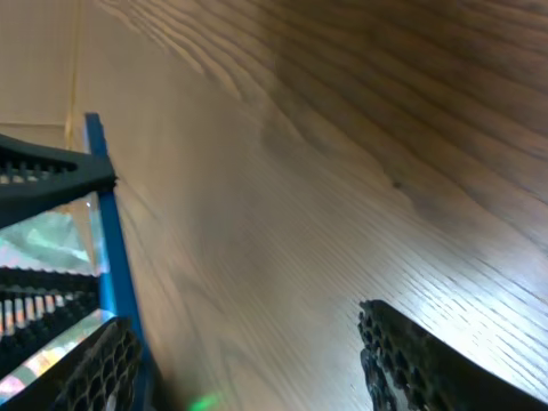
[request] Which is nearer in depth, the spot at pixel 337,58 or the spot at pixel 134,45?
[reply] The spot at pixel 337,58
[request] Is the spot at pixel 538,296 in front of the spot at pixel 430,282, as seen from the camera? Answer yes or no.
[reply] Yes
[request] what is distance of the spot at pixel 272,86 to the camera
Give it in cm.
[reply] ~26.4 cm
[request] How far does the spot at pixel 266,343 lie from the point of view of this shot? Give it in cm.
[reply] ~29.5 cm
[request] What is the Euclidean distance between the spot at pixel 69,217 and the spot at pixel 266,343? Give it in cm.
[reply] ~71.8 cm
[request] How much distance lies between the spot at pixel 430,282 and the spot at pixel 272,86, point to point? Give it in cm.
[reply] ~16.2 cm
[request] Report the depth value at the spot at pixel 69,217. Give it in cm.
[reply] ~82.6 cm
